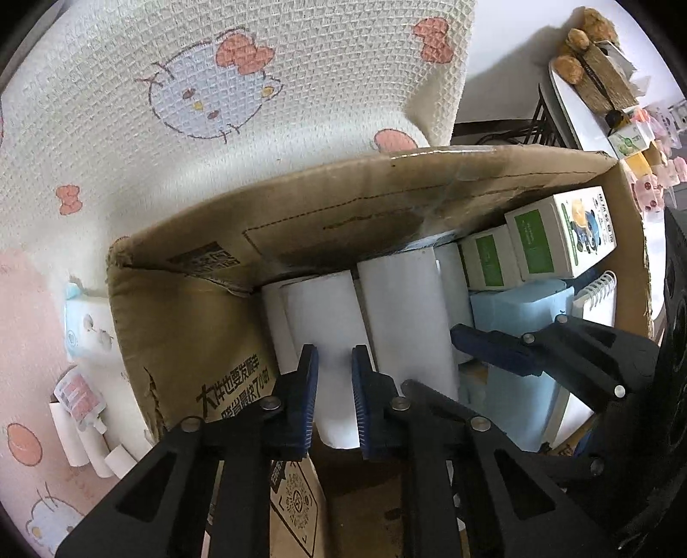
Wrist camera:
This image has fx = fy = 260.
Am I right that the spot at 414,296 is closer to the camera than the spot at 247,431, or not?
no
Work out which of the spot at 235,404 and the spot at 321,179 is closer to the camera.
In the comparison between the spot at 235,404 and the spot at 321,179, the closer to the camera is the spot at 321,179.
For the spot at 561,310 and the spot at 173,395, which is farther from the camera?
Between the spot at 561,310 and the spot at 173,395, the one lying at greater depth is the spot at 561,310.
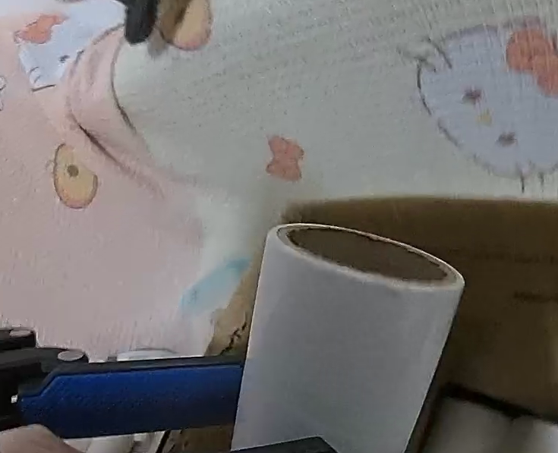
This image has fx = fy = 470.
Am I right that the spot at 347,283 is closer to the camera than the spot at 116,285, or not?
yes
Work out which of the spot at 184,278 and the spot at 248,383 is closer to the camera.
In the comparison between the spot at 184,278 and the spot at 248,383, the closer to the camera is the spot at 248,383.
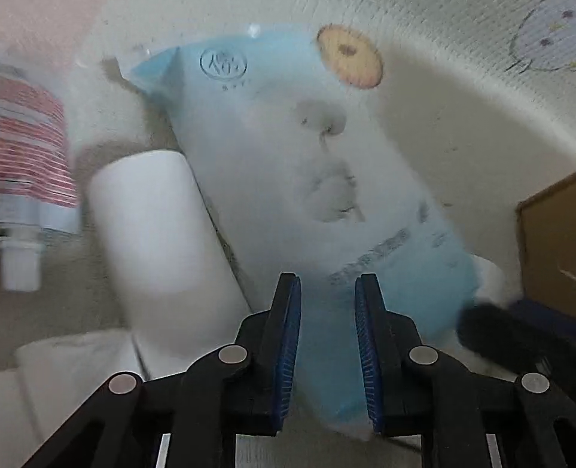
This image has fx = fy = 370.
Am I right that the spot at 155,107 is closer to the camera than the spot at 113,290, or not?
no
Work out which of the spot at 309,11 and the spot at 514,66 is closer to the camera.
In the comparison between the spot at 309,11 and the spot at 514,66, the closer to the camera is the spot at 309,11.
